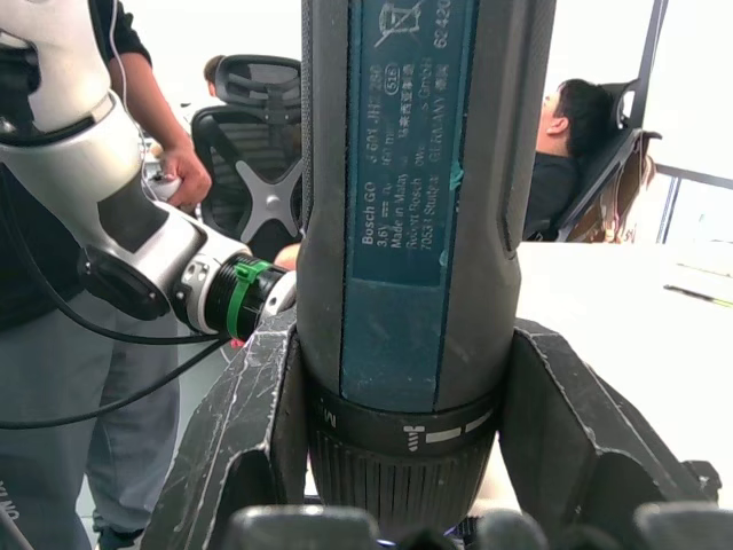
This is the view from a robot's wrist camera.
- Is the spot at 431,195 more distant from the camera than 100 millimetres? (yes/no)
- No.
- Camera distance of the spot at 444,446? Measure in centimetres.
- 7.5 centimetres.
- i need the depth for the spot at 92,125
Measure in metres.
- 0.237 metres.
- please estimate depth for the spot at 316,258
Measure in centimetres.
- 6.8 centimetres.
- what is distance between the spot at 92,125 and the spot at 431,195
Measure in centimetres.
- 24.5 centimetres.
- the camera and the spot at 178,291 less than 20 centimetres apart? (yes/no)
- No.
